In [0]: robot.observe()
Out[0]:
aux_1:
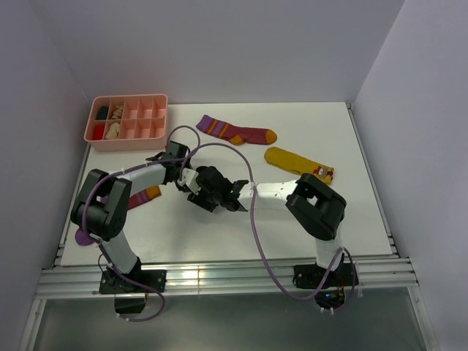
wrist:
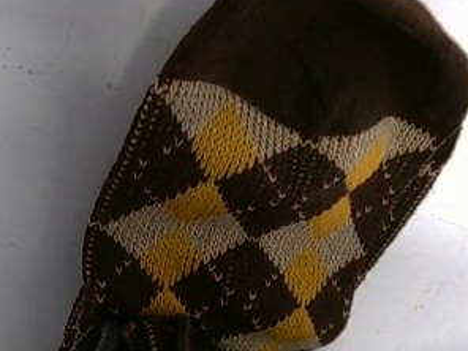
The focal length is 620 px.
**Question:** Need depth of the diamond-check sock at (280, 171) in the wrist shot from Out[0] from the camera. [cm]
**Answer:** about 13.8 cm

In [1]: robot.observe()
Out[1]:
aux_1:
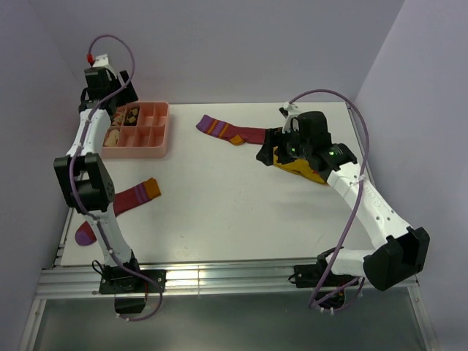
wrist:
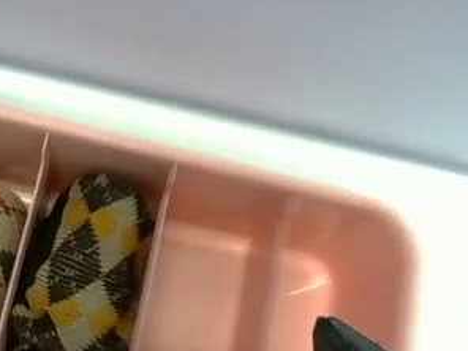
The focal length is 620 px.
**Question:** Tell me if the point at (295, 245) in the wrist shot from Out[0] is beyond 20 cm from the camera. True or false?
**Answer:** false

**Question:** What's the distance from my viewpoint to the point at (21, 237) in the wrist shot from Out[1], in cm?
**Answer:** about 28.4 cm

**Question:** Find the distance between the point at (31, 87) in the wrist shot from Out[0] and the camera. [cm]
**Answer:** about 11.5 cm

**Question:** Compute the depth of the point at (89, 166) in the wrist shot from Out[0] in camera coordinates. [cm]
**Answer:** about 12.8 cm

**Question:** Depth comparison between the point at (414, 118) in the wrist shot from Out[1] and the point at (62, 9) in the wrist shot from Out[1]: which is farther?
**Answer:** the point at (414, 118) in the wrist shot from Out[1]

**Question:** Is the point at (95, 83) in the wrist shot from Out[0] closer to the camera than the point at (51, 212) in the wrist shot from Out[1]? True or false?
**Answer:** true

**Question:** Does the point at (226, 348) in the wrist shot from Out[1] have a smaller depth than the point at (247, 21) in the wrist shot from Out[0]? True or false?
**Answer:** false

